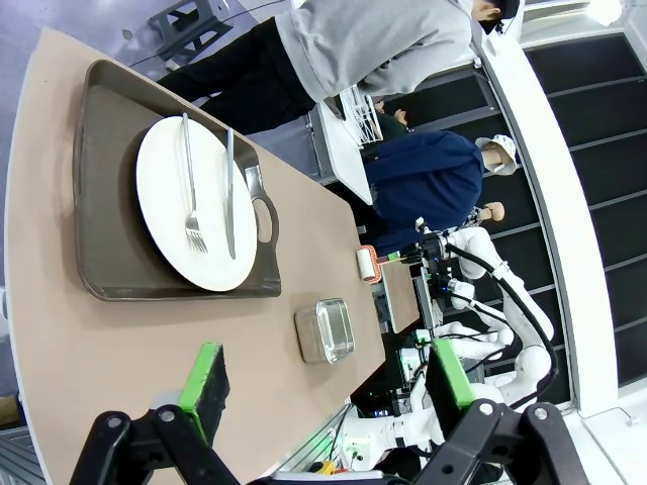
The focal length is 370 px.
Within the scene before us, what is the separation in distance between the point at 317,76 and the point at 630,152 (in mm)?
4100

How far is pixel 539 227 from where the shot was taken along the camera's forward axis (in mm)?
3651

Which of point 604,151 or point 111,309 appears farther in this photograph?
point 604,151

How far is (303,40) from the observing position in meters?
0.97

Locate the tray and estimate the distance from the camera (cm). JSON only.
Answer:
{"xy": [101, 202], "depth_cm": 34.3}

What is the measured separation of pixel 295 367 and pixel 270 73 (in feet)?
2.83

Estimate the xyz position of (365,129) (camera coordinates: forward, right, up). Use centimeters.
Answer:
(218.8, 26.3, 73.3)

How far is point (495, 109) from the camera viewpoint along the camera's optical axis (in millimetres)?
3789

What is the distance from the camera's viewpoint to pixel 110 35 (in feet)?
4.26

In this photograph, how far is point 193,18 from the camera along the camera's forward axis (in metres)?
1.57

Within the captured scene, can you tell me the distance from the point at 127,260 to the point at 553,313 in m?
4.37

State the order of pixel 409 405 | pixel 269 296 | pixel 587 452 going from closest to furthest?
1. pixel 269 296
2. pixel 409 405
3. pixel 587 452

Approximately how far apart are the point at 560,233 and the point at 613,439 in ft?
7.70

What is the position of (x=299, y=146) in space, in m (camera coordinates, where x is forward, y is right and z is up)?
(2.879, -0.186, 0.822)

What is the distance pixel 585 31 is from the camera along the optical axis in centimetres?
306.9

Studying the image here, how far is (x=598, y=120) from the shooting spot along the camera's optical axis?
3187mm

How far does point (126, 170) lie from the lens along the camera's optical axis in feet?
1.27

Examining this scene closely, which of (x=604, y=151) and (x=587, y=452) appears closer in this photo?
(x=587, y=452)
